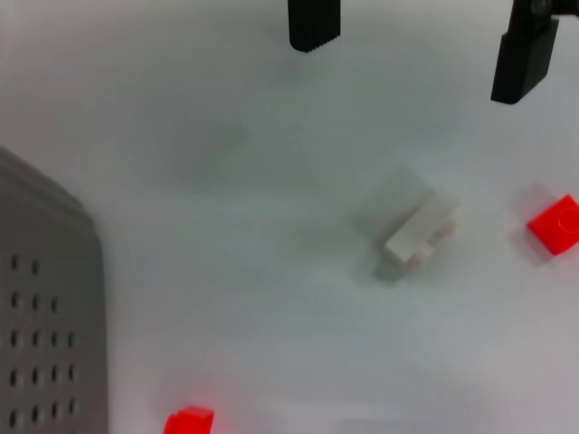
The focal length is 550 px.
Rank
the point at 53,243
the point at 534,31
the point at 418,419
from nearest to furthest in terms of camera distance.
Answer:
the point at 534,31
the point at 53,243
the point at 418,419

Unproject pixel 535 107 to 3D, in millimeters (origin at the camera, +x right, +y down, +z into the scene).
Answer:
(98, -44, 216)

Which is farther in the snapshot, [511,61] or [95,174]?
[95,174]

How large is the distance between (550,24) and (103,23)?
189mm

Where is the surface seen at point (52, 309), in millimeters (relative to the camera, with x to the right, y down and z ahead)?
(-68, 26, 164)

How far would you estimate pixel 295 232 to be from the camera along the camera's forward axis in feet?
0.715

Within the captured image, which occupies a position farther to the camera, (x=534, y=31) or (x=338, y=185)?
(x=338, y=185)

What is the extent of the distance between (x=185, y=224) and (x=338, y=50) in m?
0.097

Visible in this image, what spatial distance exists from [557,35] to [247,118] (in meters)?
0.128

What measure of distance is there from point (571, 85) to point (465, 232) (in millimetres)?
72

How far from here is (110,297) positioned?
21.9cm

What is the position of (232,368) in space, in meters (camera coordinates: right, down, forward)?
(-0.019, 0.056, 0.210)

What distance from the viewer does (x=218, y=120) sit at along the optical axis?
0.763ft

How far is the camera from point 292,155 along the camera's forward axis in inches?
8.86

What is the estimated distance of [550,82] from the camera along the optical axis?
21.7 cm

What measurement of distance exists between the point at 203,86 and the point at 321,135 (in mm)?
56

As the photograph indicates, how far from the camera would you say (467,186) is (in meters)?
0.213

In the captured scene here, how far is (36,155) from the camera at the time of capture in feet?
0.785

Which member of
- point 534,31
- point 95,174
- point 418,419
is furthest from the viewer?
point 95,174

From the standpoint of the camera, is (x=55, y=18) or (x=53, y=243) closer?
(x=53, y=243)

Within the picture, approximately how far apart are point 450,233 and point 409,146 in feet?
0.126

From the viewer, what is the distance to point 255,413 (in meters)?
0.206

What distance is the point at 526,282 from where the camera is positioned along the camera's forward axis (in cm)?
20.3
